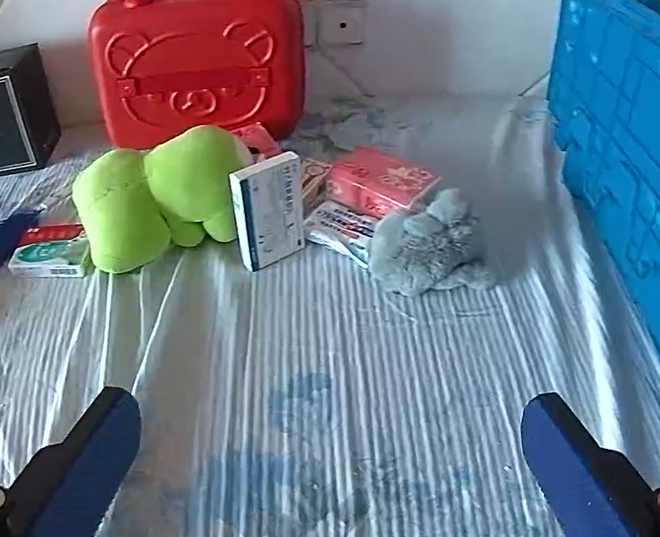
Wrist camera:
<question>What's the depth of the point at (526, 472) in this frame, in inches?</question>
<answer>15.1 in.</answer>
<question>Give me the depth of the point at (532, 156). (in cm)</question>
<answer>73.3 cm.</answer>
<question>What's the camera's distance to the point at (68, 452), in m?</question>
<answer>0.084 m.</answer>
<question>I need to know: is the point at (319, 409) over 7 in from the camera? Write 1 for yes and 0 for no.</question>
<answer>1</answer>
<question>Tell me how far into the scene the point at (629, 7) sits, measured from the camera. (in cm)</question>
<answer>41.0 cm.</answer>
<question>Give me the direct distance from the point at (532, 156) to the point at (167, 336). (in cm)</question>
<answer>59.1 cm.</answer>
